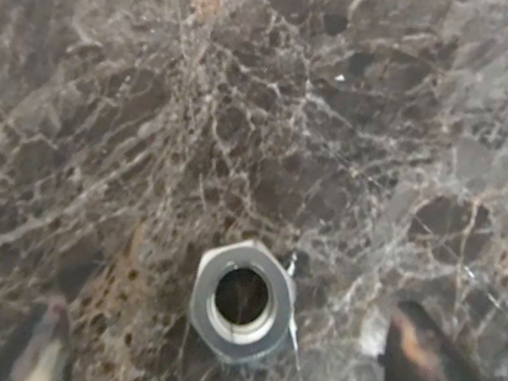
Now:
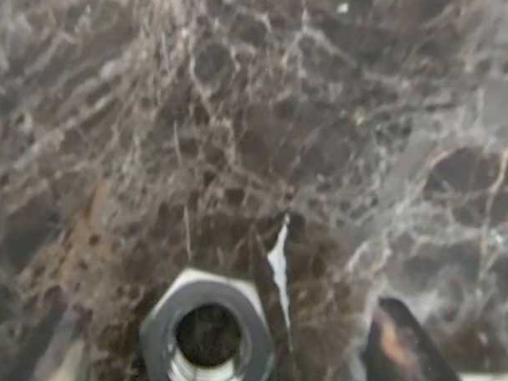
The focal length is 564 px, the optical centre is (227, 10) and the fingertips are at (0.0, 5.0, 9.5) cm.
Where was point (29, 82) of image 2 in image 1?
[78, 139]
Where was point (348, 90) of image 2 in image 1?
[345, 148]
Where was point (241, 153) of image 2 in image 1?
[256, 201]
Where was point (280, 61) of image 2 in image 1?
[288, 122]
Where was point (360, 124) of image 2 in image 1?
[355, 176]
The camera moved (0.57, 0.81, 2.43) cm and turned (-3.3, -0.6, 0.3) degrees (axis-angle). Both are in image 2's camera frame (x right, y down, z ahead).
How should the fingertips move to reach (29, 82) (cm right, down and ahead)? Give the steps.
In image 1: (78, 139)
Lens distortion: small
Without the rotation = (78, 139) rotated by (3.3, 0.6, -0.3) degrees = (87, 106)
Disparity in x = 87 - 29 = 58 px
Pixels from centre = 87 - 227 = -140 px
Depth = (focal length * move right - pixels from centre * move ahead) / disparity = (564 * 0.57 - (-140) * 2.43) / 58 = (321.48 - (-340.2)) / 58 = 661.68 / 58 = 11.4 cm
Right of the camera = (x - centre x) * depth / focal length = (29 - 227) * 11.4 / 564 = -4.0 cm
Down from the camera = (y - centre y) * depth / focal length = (82 - 10) * 11.4 / 564 = 1.5 cm
From the fingertips = (right, down, depth) - fingertips = (-4.0, 1.5, 11.4) - (0.0, 5.0, 9.5) = (-4.0, -3.5, 1.9) cm
Is that point where the fingertips would close? no
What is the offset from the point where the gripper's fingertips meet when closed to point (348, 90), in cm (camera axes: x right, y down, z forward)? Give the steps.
In image 1: (345, 148)
Lens distortion: small, but non-square pixels can throw off triangulation
Depth: about 11.5 cm
Right of the camera = (x - centre x) * depth / focal length = (348 - 227) * 11.5 / 564 = 2.5 cm
Down from the camera = (y - centre y) * depth / focal length = (90 - 10) * 11.5 / 564 = 1.6 cm
From the fingertips = (right, down, depth) - fingertips = (2.5, 1.6, 11.5) - (0.0, 5.0, 9.5) = (2.5, -3.4, 2.0) cm
Is that point where the fingertips would close? no
